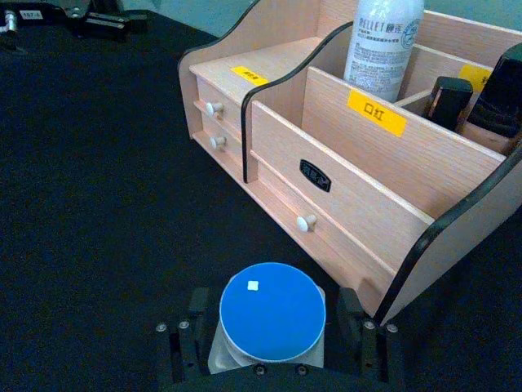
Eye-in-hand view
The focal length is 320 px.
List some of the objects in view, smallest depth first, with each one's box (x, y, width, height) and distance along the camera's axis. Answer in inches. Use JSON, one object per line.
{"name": "wooden desktop organizer", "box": [179, 0, 343, 323], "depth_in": 7.0}
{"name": "white spray bottle", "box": [344, 0, 80, 102], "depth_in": 8.3}

